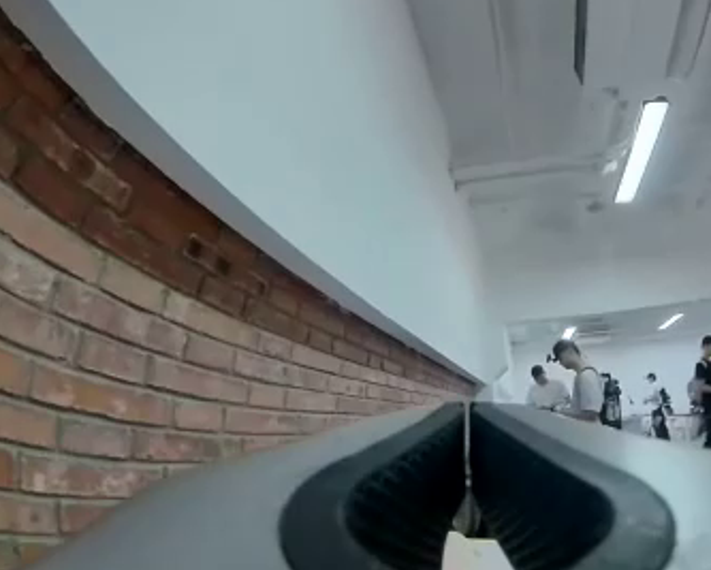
**Let me know the depth of the spot at (626, 440).
a: 29 mm b: 7 mm c: 14 mm d: 60 mm**
d: 60 mm

**Quick one: the spot at (370, 65) or the spot at (686, 165), which is farther out from the camera?
a: the spot at (370, 65) b: the spot at (686, 165)**
b: the spot at (686, 165)

**How much farther off is the spot at (536, 244) than the spot at (220, 18)?
a: 4925 mm b: 2899 mm**
b: 2899 mm

**Which is more close to camera, the spot at (206, 41) or the spot at (291, 137)?
a: the spot at (206, 41) b: the spot at (291, 137)**
a: the spot at (206, 41)

